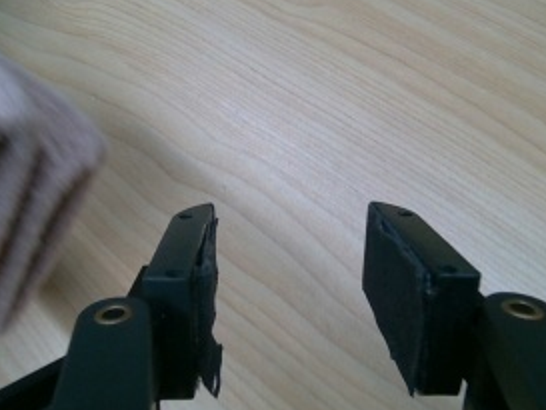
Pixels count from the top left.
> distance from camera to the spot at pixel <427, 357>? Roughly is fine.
Roughly 74mm.
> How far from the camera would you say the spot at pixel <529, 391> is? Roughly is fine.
It's about 54mm away.
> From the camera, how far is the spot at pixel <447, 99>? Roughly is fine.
Roughly 206mm.
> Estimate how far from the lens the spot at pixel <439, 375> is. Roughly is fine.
It's roughly 75mm from the lens.
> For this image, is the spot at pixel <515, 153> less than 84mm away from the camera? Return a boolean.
false
